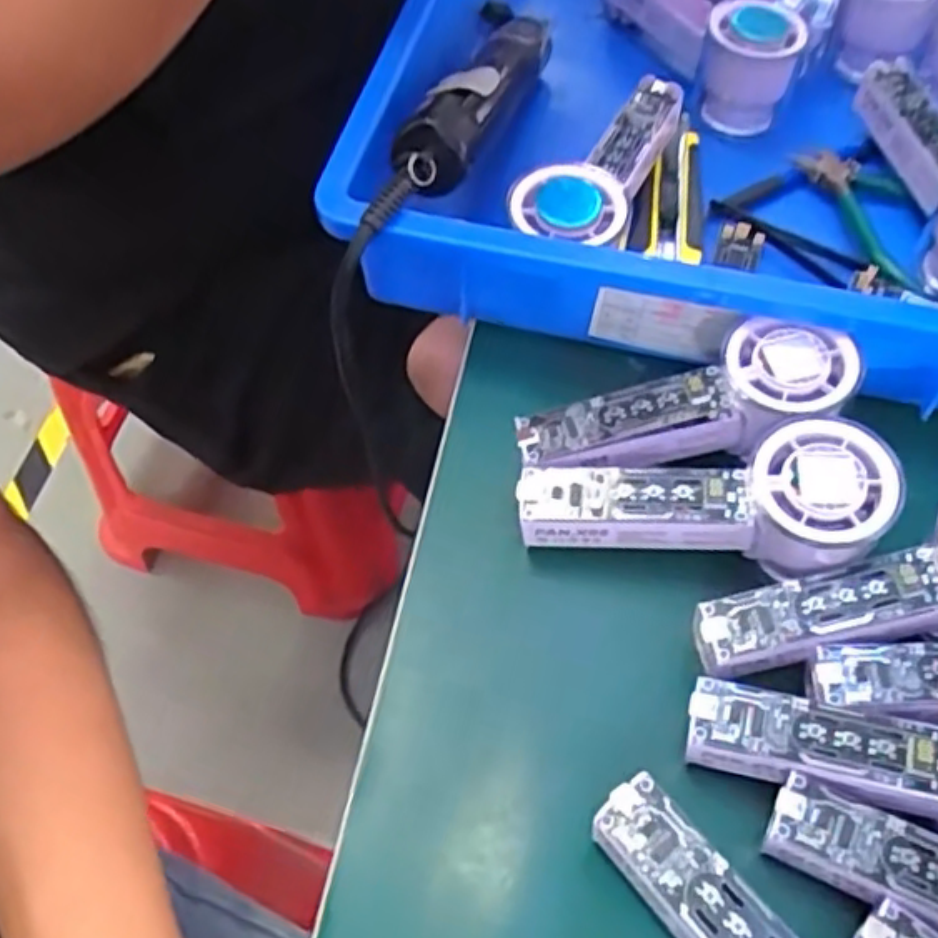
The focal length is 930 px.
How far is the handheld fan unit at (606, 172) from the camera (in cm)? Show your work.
Opposite edges: (646, 75), (569, 241)
Real size ≈ 9.3 cm
Size in pixels = √((646 - 569)² + (241 - 75)²) = 183 px
Depth = focal length × real size / size in pixels = 930 × 9.3 / 183 = 47.3 cm
